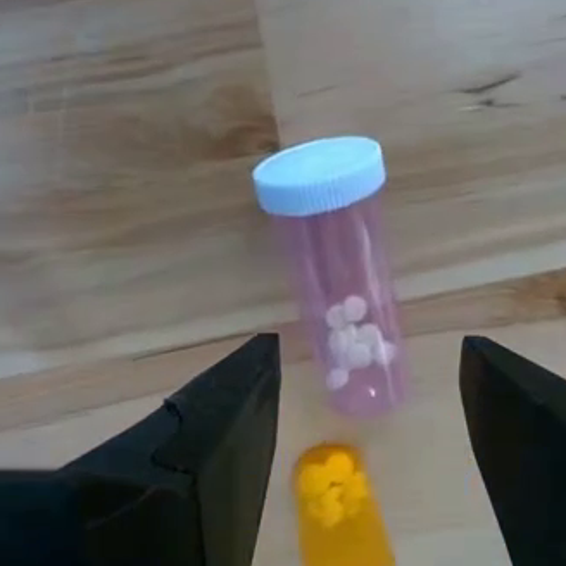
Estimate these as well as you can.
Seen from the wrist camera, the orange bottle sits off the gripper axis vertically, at 5.8cm down.
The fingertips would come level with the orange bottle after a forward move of 2.3cm.
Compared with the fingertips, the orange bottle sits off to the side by 0.8cm left.
